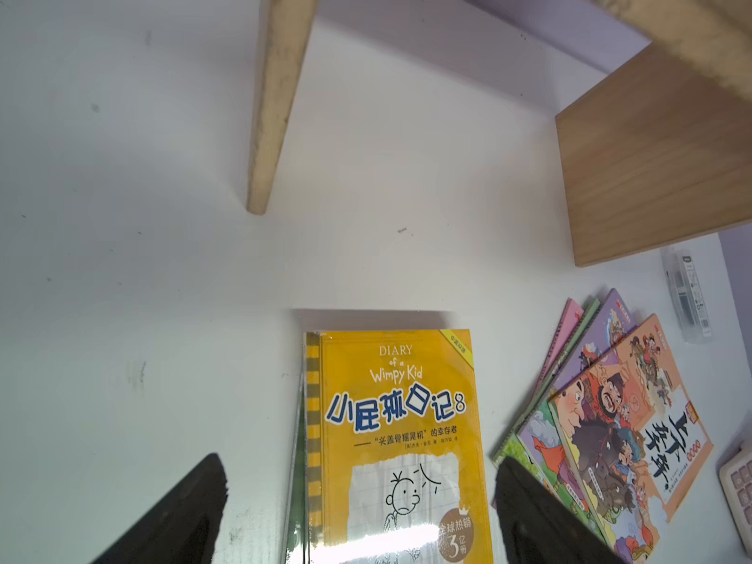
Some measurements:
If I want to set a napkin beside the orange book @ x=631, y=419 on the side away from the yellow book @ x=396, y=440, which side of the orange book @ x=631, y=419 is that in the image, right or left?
Right.
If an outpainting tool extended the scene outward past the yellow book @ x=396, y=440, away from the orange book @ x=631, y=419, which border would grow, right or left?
Left.
